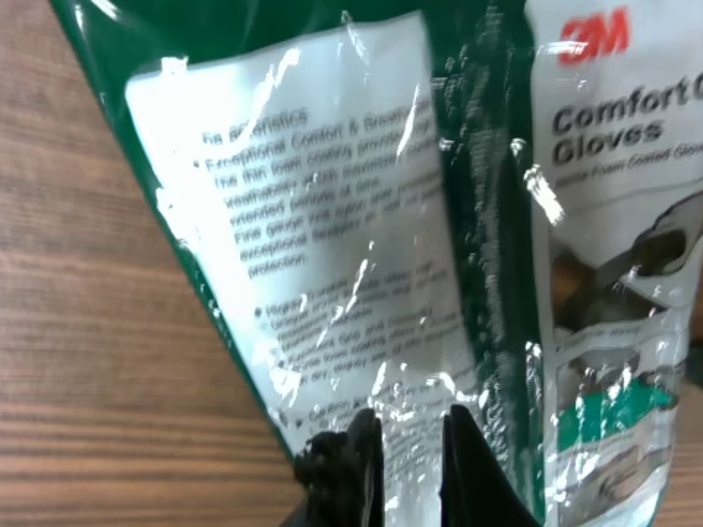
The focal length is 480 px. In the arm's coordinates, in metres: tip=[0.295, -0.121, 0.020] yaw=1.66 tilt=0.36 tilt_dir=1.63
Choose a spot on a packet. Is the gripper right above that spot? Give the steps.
Packet: at (300, 117)
Spot straight below the gripper: (380, 363)
Error right in the picture ≈ -0.013 m
Error up in the picture ≈ 0.058 m
Picture right, in the arm's axes = (cos(yaw), sin(yaw)) = (cos(1.66), sin(1.66)) = (-0.089, 0.996)
Picture up, in the arm's axes = (-sin(yaw), cos(yaw)) = (-0.996, -0.089)
Move = error right * picture right + error up * picture up = -0.013 * (-0.089, 0.996) + 0.058 * (-0.996, -0.089) = (-0.057, -0.018) m
New position = tip + move = (0.295, -0.121) + (-0.057, -0.018) = (0.238, -0.139) m
Distance to move = sqrt((-0.057)^2 + (-0.018)^2) = 0.060 m
Lined up (within 0.02 m)? 0.060 >= 0.02, so no
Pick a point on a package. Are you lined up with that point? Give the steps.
Package: at (636, 60)
Spot straight below the gripper: (380, 363)
Error right in the picture ≈ 0.056 m
Error up in the picture ≈ 0.067 m
Picture right, in the arm's axes = (cos(yaw), sin(yaw)) = (cos(1.66), sin(1.66)) = (-0.089, 0.996)
Picture up, in the arm's axes = (-sin(yaw), cos(yaw)) = (-0.996, -0.089)
Move = error right * picture right + error up * picture up = 0.056 * (-0.089, 0.996) + 0.067 * (-0.996, -0.089) = (-0.072, 0.050) m
New position = tip + move = (0.295, -0.121) + (-0.072, 0.050) = (0.223, -0.071) m
Distance to move = sqrt((-0.072)^2 + 0.050^2) = 0.088 m
Lined up (within 0.02 m)? 0.088 >= 0.02, so no
